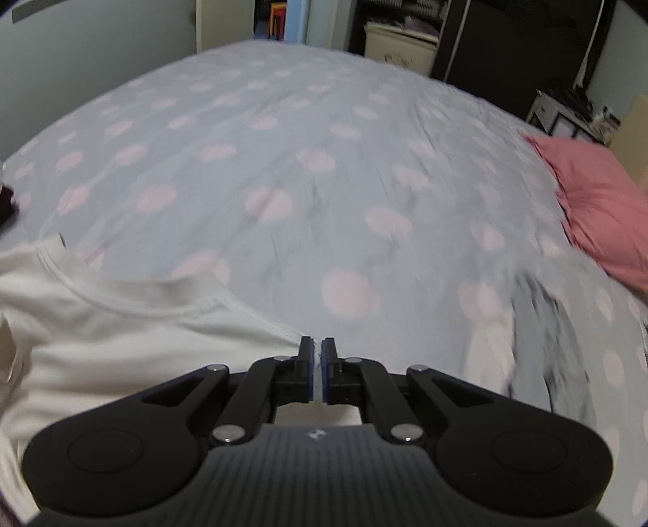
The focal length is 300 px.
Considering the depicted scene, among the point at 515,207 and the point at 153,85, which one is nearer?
the point at 515,207

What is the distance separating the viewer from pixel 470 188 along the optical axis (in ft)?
1.852

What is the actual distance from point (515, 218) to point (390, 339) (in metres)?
0.424

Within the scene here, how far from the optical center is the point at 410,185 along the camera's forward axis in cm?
53.0

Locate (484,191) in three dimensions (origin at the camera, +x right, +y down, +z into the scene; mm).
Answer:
(357, -176, 570)

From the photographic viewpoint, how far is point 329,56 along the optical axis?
1088 mm

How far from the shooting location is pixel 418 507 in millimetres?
36

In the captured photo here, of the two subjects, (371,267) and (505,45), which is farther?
(505,45)

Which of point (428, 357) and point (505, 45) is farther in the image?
point (505, 45)

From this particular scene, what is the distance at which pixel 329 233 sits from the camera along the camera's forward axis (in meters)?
0.426

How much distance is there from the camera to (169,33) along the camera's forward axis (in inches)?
54.90

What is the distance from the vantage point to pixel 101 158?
1.589 feet

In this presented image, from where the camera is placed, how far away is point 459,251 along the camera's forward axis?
1.453 feet

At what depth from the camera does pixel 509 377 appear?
0.991 ft

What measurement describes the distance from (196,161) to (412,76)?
1.065 meters

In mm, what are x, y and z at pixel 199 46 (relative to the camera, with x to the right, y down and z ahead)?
(-844, -1591, 1574)

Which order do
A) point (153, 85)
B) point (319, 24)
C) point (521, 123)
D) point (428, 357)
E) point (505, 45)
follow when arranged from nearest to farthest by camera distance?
point (428, 357)
point (153, 85)
point (521, 123)
point (505, 45)
point (319, 24)

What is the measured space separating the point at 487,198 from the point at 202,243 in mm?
550

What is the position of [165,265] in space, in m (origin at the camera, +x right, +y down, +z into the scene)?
(-0.196, -0.010, 0.355)

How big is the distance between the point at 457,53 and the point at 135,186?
2.250 meters

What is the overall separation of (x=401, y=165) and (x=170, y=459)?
0.615 metres

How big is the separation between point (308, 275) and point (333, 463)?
33.3 cm

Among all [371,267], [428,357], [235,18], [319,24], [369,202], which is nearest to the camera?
[428,357]
